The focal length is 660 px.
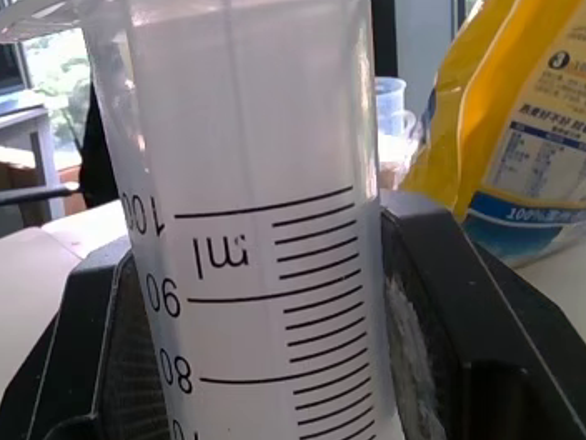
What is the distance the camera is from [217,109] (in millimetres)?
73

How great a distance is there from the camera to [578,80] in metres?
0.343

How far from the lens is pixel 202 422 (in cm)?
8.2

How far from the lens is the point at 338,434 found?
0.085 metres

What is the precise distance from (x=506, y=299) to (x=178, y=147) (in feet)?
0.125

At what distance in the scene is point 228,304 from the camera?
7.6cm

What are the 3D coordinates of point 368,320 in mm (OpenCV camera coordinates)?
(9, 13, 84)

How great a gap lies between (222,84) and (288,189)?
14 mm

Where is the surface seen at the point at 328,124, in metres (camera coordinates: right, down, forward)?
(0.004, -0.011, 0.076)

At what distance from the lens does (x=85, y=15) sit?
75mm

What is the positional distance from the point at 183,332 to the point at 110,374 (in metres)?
0.015

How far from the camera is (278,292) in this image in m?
0.077

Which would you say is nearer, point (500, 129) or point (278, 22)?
point (278, 22)

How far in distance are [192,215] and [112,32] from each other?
0.023 metres

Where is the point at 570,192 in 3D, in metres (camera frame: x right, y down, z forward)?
(0.149, -0.015, 0.380)

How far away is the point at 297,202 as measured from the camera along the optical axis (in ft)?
0.247

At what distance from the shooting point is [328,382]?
8.2 cm

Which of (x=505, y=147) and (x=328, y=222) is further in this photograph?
(x=505, y=147)

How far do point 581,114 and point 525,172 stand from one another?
3.9 centimetres

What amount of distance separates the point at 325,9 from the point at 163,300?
39mm
